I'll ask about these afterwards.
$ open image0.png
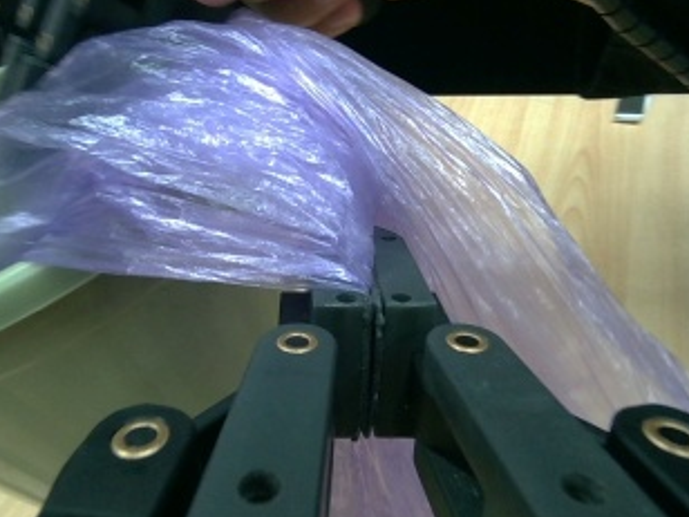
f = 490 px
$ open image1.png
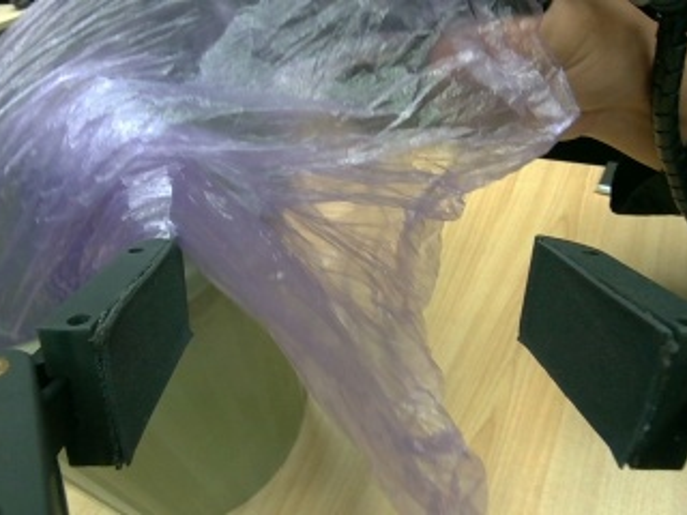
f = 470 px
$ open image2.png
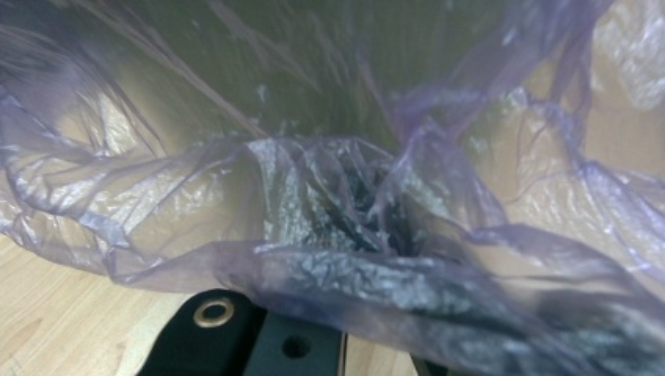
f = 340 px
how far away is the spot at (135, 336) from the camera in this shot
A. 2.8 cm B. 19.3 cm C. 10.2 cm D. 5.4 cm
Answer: B
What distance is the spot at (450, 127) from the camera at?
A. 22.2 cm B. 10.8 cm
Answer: A
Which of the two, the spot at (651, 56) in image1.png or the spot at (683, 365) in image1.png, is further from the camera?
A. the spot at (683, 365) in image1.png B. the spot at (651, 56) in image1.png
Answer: B
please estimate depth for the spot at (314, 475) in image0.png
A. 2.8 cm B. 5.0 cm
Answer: B
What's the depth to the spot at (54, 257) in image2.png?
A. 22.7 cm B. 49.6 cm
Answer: A
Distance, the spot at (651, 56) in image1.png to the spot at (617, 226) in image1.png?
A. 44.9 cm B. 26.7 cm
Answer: B
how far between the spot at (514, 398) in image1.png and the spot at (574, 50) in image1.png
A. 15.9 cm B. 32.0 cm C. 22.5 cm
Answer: C
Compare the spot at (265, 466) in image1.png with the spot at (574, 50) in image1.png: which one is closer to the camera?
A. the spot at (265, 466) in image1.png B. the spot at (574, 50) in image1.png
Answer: B
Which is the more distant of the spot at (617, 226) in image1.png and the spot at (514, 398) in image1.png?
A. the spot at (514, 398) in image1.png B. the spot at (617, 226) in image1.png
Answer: B
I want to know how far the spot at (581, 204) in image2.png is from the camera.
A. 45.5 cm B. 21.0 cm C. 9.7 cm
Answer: B
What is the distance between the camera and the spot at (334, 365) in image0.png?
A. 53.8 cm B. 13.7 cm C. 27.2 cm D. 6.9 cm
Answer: D
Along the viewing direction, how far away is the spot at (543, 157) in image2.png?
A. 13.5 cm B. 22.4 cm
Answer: B
